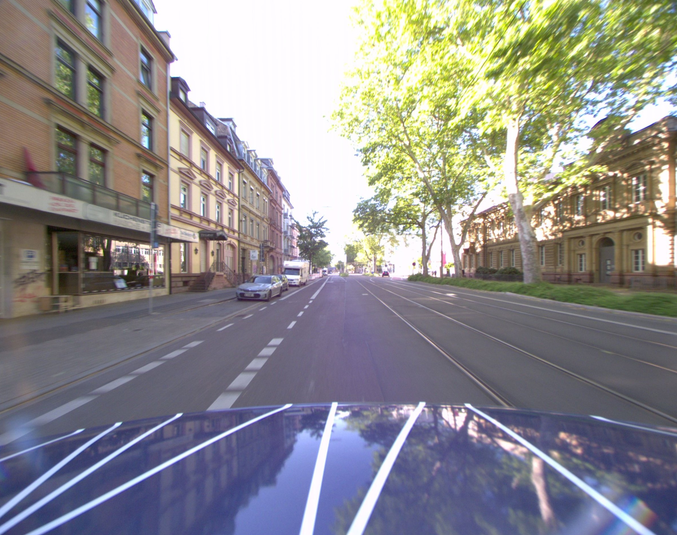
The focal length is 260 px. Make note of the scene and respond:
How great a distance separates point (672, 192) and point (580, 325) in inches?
742

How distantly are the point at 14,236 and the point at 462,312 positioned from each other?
15.5m

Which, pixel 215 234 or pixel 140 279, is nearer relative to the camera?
pixel 140 279

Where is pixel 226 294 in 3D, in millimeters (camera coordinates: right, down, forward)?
(-7547, 1810, 17145)

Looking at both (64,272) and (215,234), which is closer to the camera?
(64,272)

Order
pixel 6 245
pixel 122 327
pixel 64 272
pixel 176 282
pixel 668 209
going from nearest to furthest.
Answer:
pixel 122 327, pixel 6 245, pixel 64 272, pixel 176 282, pixel 668 209

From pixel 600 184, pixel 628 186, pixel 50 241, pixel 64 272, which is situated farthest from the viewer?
pixel 600 184

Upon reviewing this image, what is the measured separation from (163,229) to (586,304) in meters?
19.6

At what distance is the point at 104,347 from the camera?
5723mm

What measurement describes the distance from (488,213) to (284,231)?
111 feet

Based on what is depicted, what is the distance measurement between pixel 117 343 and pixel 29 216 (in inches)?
261

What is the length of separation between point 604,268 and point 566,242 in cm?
388

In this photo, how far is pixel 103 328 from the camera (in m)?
7.29

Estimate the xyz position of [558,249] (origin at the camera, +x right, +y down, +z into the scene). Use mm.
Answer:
(22615, -1859, 27115)

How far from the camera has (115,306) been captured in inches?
451

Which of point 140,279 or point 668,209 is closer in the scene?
point 140,279

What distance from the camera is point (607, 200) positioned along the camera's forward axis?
849 inches

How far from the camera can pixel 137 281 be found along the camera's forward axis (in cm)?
1463

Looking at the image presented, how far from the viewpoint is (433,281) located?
30.5 meters

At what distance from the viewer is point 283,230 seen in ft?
153

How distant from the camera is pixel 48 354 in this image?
5.14 metres

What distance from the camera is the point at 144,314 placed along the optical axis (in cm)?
958

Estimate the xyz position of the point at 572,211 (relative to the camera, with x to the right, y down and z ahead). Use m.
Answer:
(21.68, -5.15, 24.55)
